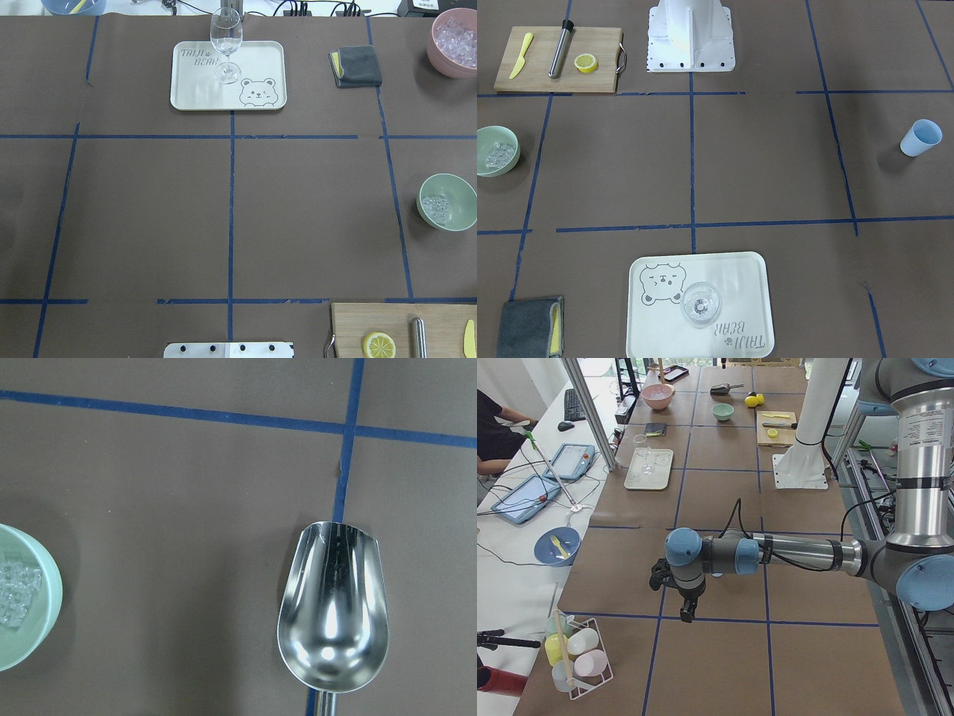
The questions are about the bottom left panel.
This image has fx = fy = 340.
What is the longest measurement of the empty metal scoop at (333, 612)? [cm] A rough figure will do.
15
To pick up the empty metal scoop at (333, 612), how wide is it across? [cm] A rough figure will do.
10
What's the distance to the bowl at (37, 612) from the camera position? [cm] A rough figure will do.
34
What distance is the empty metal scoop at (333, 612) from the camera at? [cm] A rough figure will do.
31
